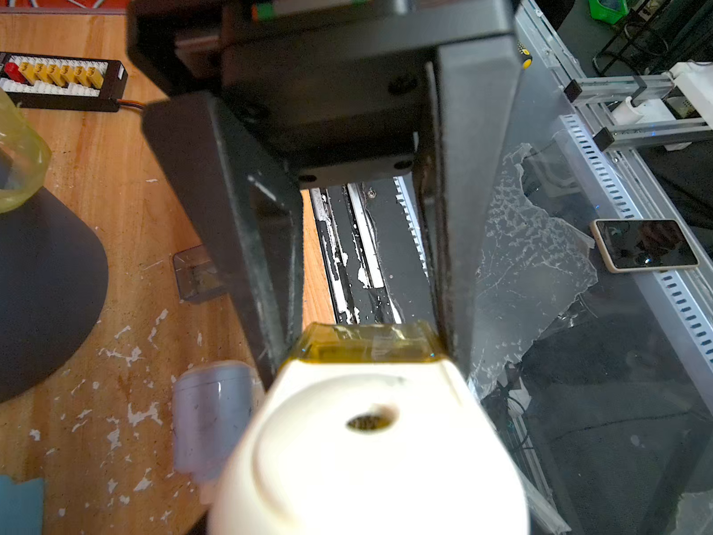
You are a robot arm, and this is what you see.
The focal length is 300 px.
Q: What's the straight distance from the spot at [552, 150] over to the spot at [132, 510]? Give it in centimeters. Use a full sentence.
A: A straight line from the spot at [552, 150] to the spot at [132, 510] would be 66.2 cm long.
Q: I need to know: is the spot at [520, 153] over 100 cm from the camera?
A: Nope.
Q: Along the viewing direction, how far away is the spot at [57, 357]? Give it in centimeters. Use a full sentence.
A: The distance between the lens and the spot at [57, 357] is 27.8 cm.
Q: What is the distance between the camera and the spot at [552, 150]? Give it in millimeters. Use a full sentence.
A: Measured from the camera, the spot at [552, 150] is 476 mm away.
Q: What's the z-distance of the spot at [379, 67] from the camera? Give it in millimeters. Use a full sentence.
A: The camera is separated from the spot at [379, 67] by 73 mm.
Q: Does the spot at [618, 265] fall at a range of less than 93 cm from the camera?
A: Yep.
